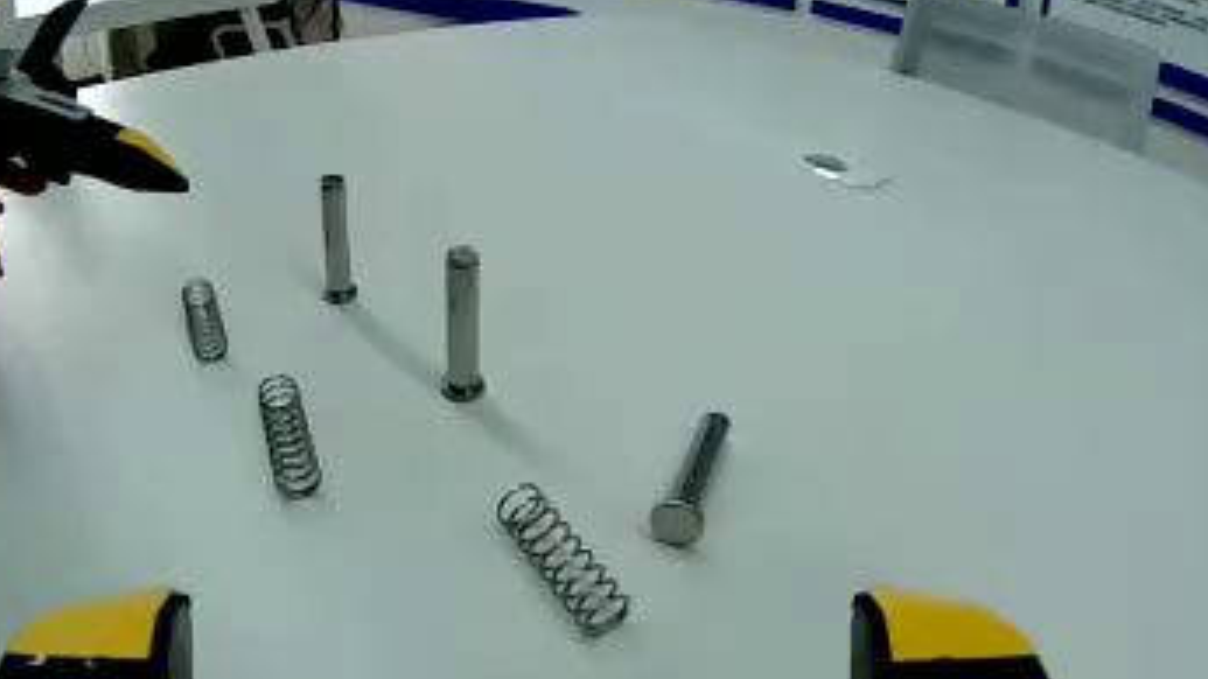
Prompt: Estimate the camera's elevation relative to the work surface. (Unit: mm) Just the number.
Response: 170

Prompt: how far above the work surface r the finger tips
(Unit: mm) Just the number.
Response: 61

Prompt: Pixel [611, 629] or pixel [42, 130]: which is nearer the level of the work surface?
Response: pixel [611, 629]

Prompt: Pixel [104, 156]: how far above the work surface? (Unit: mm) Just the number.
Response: 70

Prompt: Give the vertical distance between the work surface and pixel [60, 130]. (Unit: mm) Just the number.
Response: 84

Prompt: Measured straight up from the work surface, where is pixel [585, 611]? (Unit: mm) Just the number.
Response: 0

